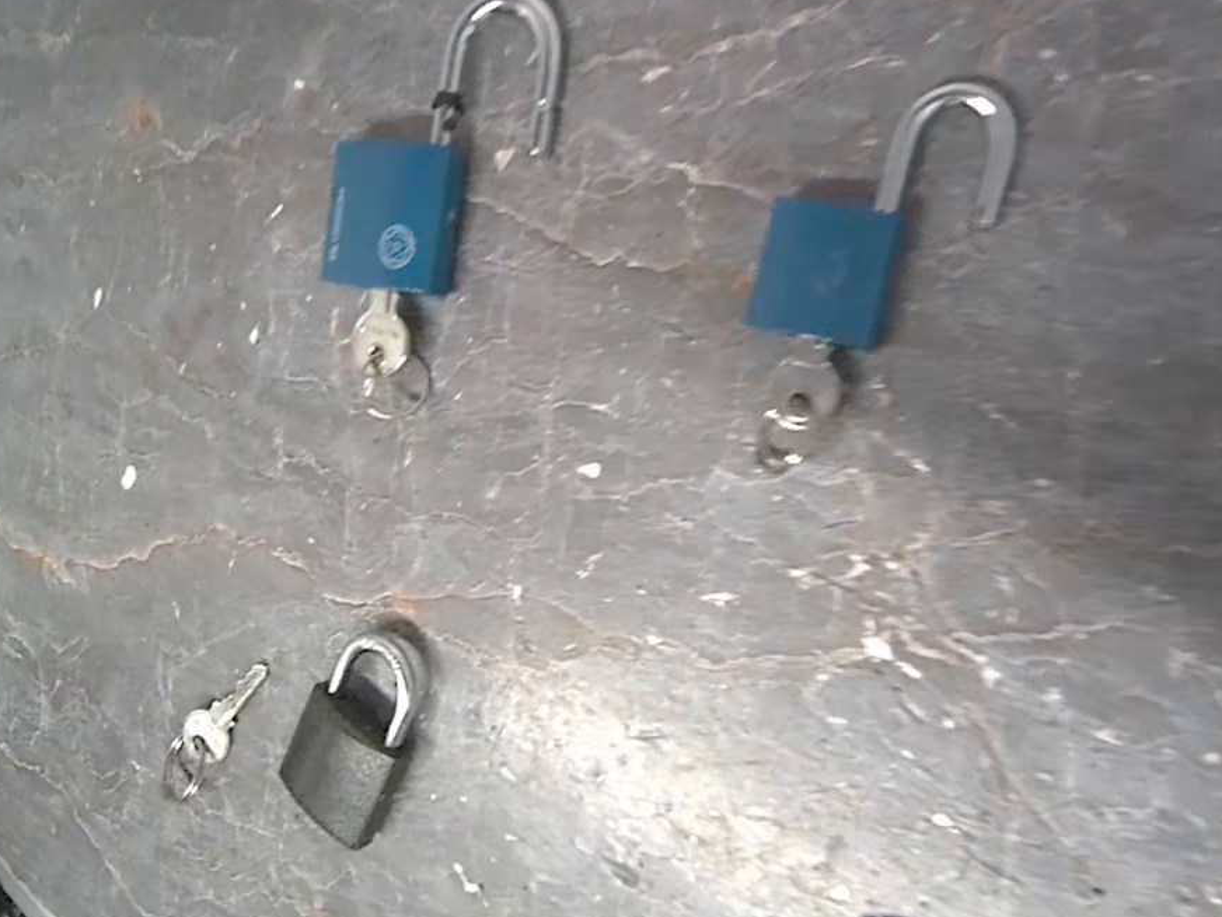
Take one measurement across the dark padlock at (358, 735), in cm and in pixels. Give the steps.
Physical span ≈ 3.1 cm
Edges: (302, 712), (405, 755)
Apparent span = √((405 - 302)² + (755 - 712)²) = 112 px
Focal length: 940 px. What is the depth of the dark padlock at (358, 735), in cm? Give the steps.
Distance = focal length · physical span / apparent span = 940 · 3.1 / 112 = 26.0 cm
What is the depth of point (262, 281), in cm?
28.0
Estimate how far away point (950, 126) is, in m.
0.181
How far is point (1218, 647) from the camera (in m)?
0.158
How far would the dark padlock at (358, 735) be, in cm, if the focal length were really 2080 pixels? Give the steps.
Distance = focal length · physical span / apparent span = 2080 · 3.1 / 112 = 57.6 cm
